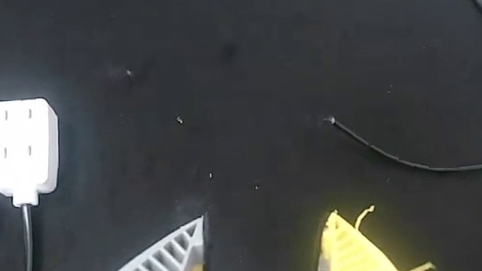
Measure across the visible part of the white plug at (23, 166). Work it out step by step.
Physical size ≈ 5.9 cm
Edges: (23, 100), (23, 204)
Size in the image = 204 − 100 = 104 px
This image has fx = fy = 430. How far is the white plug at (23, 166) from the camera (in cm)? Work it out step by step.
Depth = focal length × physical size ÷ size in the image = 430 × 5.9 ÷ 104 = 24.4 cm
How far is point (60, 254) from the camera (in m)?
0.23
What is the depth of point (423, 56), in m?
0.31
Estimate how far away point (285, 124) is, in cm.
27.7
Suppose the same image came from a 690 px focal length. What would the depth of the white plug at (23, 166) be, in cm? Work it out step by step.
Depth = focal length × physical size ÷ size in the image = 690 × 5.9 ÷ 104 = 39.1 cm
